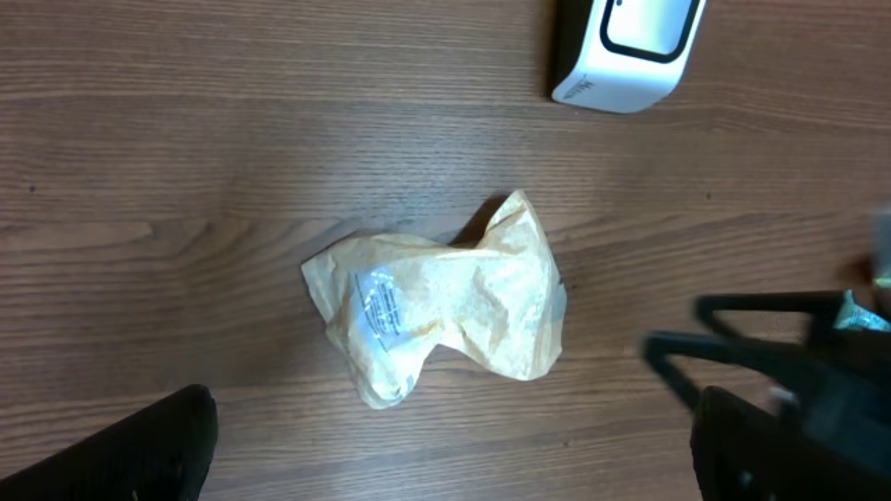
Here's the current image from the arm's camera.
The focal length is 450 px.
What horizontal-and-vertical displacement aligns the gripper with the white scanner?
=> right by 0.126 metres / up by 0.069 metres
Give the along-axis distance from the fingertip plane to the white scanner.
=> about 0.289 metres
